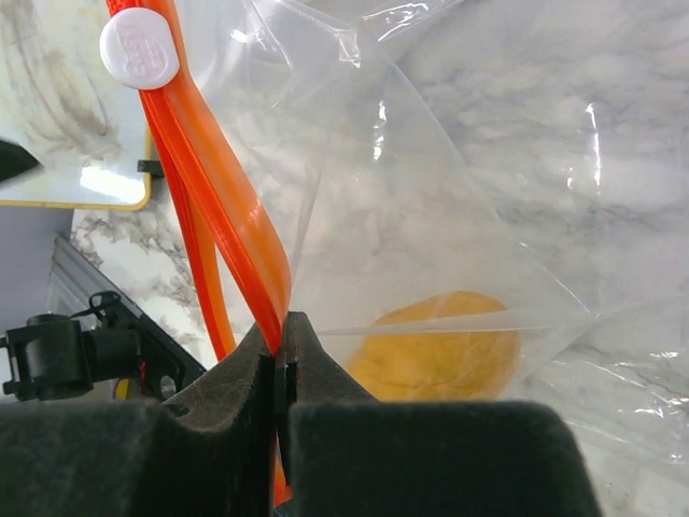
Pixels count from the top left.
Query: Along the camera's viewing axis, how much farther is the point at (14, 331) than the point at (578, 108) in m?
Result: The camera's distance to the point at (14, 331) is greater than its distance to the point at (578, 108) by 0.171 m.
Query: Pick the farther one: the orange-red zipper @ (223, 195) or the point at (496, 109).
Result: Between the orange-red zipper @ (223, 195) and the point at (496, 109), the one lying at greater depth is the point at (496, 109).
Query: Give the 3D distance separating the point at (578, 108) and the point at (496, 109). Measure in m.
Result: The point at (578, 108) and the point at (496, 109) are 0.046 m apart.
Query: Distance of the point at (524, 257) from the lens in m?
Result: In camera coordinates, the point at (524, 257) has a depth of 0.291 m.
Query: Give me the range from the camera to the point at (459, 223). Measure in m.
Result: From the lens, the point at (459, 223) is about 0.316 m away.
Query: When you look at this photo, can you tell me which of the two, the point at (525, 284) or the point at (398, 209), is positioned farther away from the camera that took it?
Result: In this photo, of the point at (525, 284) and the point at (398, 209), the more distant one is the point at (398, 209).
